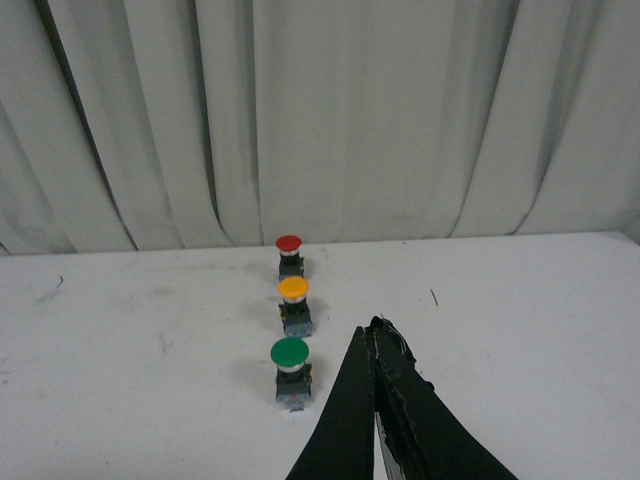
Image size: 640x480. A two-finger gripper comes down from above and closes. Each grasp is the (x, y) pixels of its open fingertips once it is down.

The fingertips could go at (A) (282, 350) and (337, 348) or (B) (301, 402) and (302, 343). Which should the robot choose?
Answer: B

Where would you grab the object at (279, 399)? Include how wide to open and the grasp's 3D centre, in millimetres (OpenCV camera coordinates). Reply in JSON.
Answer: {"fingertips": [[263, 374], [319, 367]], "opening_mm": 59, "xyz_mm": [-30, 132, 416]}

